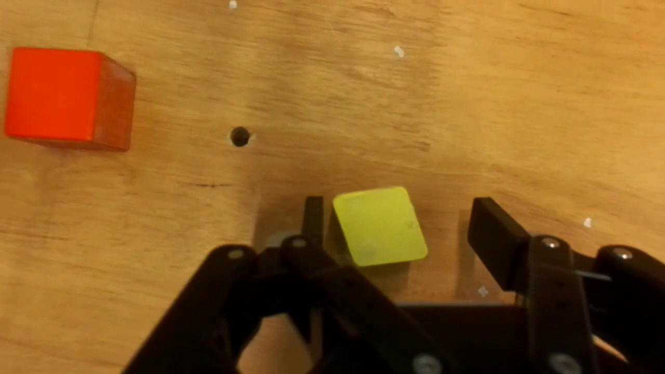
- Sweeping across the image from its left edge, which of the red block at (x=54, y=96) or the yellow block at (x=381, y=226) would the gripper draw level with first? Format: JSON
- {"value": "the red block"}
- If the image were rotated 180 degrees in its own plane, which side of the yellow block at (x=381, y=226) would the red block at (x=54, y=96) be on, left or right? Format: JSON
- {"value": "right"}
